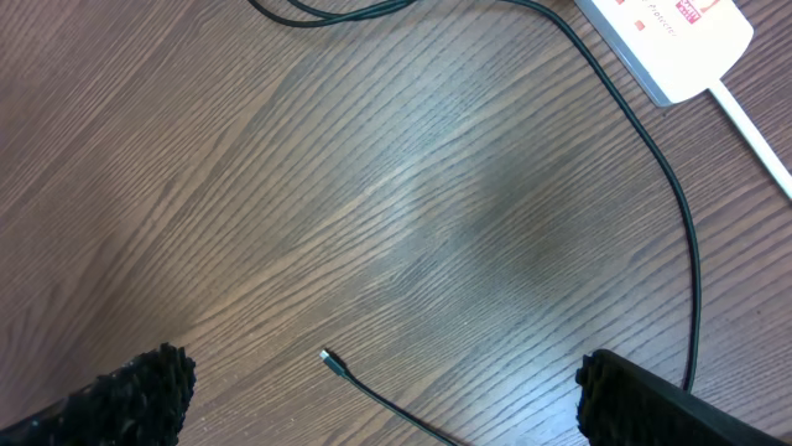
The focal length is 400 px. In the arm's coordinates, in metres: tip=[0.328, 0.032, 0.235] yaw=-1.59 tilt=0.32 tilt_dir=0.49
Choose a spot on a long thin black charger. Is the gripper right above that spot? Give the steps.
Long thin black charger: at (331, 20)
Where the gripper would land: (440, 221)
Gap right in the image ≈ -0.093 m
Gap up in the image ≈ 0.162 m
Image right, in the arm's axes = (cos(yaw), sin(yaw)) = (cos(-1.59), sin(-1.59)) = (-0.019, -1.000)
Image up, in the arm's axes = (-sin(yaw), cos(yaw)) = (1.000, -0.019)
Move = gap right × image right + gap up × image up = -0.093 × (-0.019, -1.000) + 0.162 × (1.000, -0.019) = (0.164, 0.090) m
New position = tip + move = (0.328, 0.032) + (0.164, 0.090) = (0.492, 0.122) m
Distance to move = √(0.164² + 0.090²) = 0.187 m
Lined up (within 0.02 m)? 0.187 ≥ 0.02, so no
